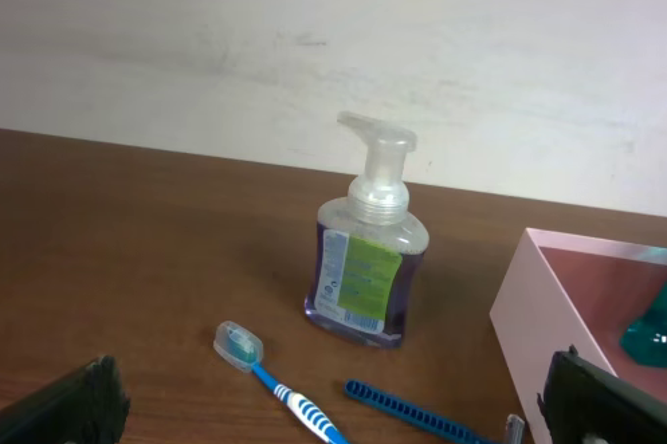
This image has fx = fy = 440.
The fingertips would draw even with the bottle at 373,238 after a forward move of 7 inches.
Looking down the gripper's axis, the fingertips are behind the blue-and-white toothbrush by 6 inches.
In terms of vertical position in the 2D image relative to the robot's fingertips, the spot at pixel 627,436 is further down.
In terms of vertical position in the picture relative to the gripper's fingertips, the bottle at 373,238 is further up.
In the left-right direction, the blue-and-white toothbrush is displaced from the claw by 3 inches left.
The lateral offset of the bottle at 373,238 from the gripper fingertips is 1 inch right.
